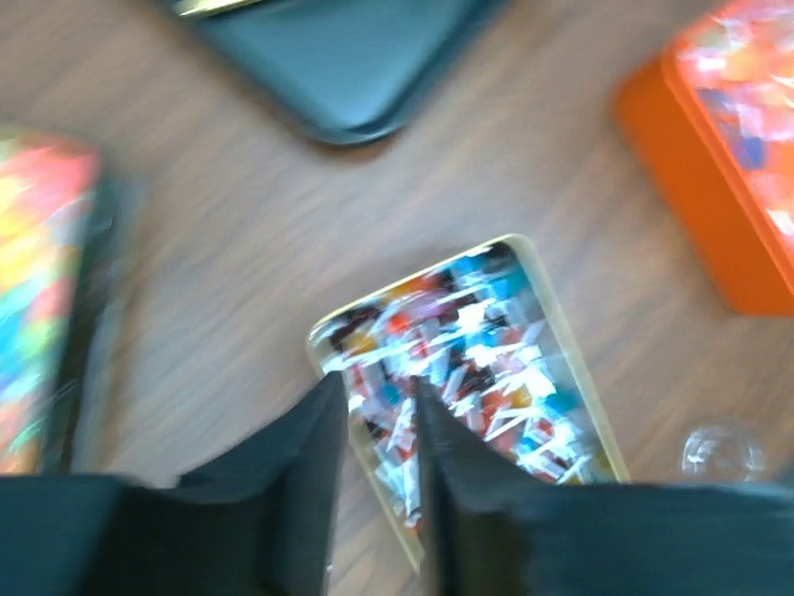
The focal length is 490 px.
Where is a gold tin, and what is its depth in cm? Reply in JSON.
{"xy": [509, 242], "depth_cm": 27.8}
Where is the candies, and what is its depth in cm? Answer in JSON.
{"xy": [484, 360], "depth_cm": 27.5}
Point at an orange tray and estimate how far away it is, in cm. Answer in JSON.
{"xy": [695, 211], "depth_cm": 30.2}
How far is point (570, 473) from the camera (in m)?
0.283
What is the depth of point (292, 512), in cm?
7.5
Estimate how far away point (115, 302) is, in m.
0.252
